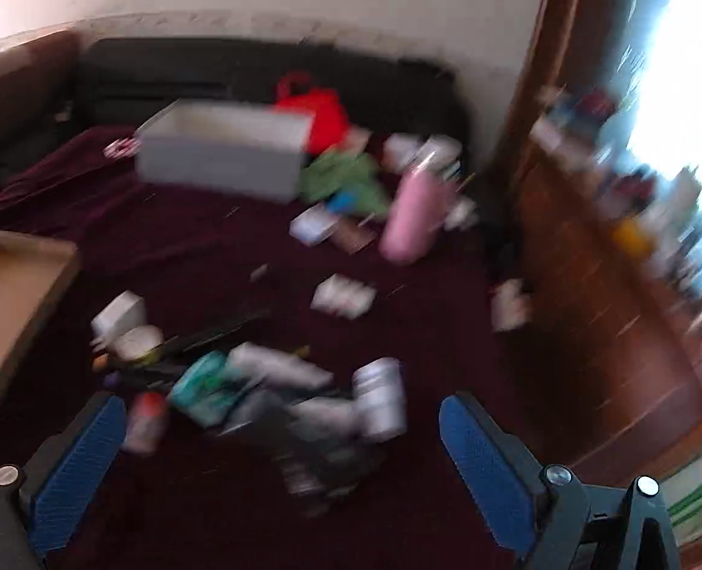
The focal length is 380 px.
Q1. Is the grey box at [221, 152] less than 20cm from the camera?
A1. Nope

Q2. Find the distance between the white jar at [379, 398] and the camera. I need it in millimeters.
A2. 319

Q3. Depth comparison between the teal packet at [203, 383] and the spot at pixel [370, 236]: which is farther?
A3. spot at pixel [370, 236]

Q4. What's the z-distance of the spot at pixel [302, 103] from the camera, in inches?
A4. 47.2

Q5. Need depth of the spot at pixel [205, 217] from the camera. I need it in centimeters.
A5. 48.5

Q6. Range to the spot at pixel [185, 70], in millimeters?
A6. 1245

